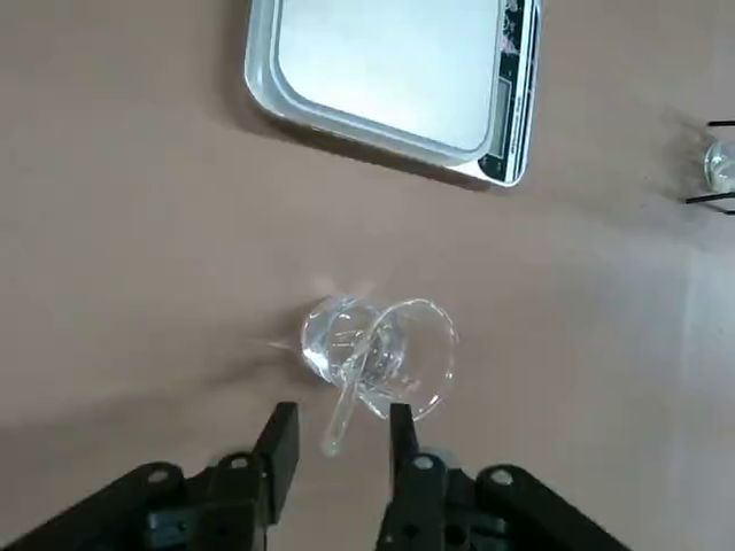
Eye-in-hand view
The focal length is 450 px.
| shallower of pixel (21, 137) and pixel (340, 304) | pixel (21, 137) |
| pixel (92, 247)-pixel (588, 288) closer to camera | pixel (92, 247) |
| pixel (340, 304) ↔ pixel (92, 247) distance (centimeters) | 13.0 |
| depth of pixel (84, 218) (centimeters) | 19.8 |
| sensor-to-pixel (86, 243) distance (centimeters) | 19.9 |
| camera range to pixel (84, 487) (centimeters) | 20.3 |
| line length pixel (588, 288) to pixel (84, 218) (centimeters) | 38.2 |
